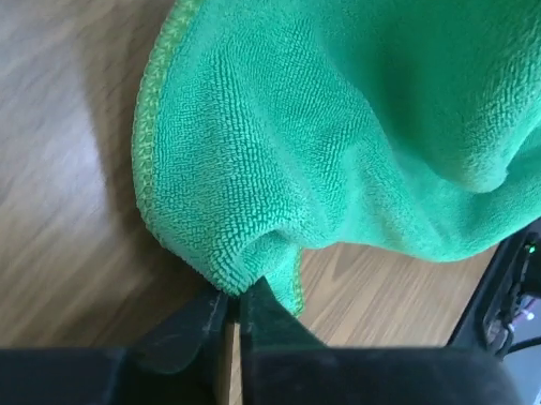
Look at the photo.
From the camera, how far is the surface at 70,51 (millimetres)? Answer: Roughly 101 mm.
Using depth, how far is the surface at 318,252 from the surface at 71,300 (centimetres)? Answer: About 10.9 cm, straight-line.
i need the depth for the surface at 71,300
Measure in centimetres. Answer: About 11.0 cm from the camera.
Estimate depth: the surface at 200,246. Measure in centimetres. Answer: Maybe 11.0 cm.
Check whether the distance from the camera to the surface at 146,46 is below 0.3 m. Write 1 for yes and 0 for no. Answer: 1
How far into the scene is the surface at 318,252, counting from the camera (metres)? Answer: The surface at 318,252 sits about 0.188 m away.
